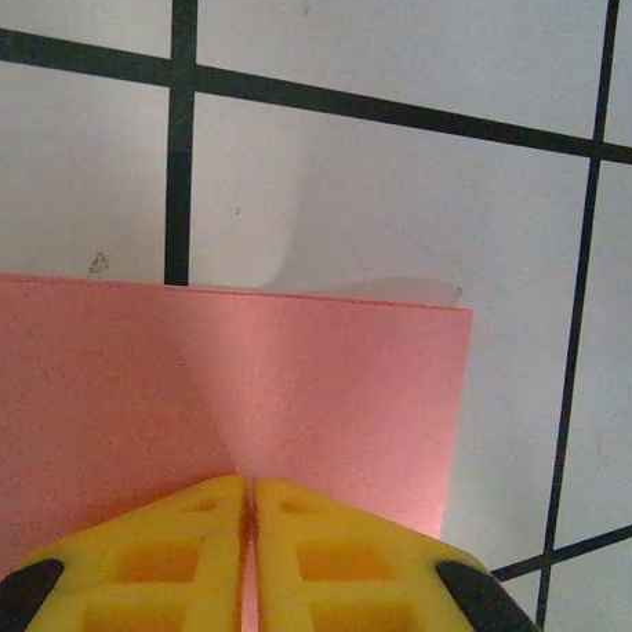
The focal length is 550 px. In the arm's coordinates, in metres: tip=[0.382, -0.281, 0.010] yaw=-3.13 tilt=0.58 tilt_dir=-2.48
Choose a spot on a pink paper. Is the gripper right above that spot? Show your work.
Pink paper: at (46, 405)
Where the gripper would land: (244, 500)
Gap right in the image: about -0.032 m
Gap up in the image: about 0.021 m
Image right, in the arm's axes = (cos(yaw), sin(yaw)) = (cos(-3.13), sin(-3.13)) = (-1.000, -0.012)
Image up, in the arm's axes = (-sin(yaw), cos(yaw)) = (0.012, -1.000)
Move = gap right * image right + gap up * image up = -0.032 * (-1.000, -0.012) + 0.021 * (0.012, -1.000) = (0.032, -0.021) m
Goal = tip + move = (0.382, -0.281) + (0.032, -0.021) = (0.414, -0.302) m
Distance to move = sqrt(0.032^2 + (-0.021)^2) = 0.038 m
Lined up (within 0.02 m)? 0.038 >= 0.02, so no
